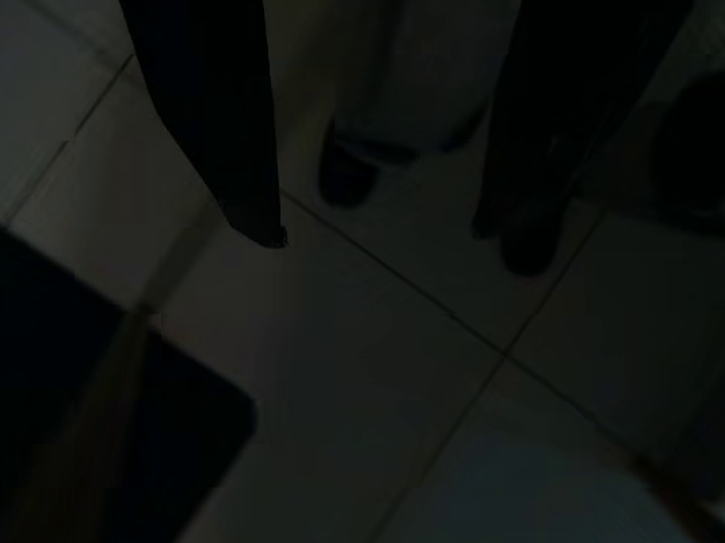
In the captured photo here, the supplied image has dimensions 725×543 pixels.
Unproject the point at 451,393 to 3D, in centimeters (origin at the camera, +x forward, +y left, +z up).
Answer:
(68.2, -11.3, -15.5)

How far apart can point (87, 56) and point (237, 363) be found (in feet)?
1.313

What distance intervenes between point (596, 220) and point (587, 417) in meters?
0.258

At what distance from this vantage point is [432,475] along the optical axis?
680 millimetres

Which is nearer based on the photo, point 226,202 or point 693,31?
point 226,202

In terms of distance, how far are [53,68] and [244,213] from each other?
662mm

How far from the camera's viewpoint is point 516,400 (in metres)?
0.694

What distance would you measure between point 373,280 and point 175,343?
0.251 meters

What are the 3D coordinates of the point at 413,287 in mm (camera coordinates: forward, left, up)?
(673, -64, -21)

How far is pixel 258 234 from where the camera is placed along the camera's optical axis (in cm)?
9.6

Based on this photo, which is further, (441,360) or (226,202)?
(441,360)

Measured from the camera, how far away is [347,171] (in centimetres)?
64.4

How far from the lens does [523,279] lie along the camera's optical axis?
69.4 cm

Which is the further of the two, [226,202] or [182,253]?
[182,253]

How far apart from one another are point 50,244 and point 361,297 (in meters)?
0.373

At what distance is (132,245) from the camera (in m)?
0.624

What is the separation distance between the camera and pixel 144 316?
62.2 centimetres

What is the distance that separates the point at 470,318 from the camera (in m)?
0.685

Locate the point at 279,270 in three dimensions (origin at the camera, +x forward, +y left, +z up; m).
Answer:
(0.649, 0.100, 0.001)

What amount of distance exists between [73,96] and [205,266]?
0.247 m

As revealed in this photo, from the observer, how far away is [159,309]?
0.627m
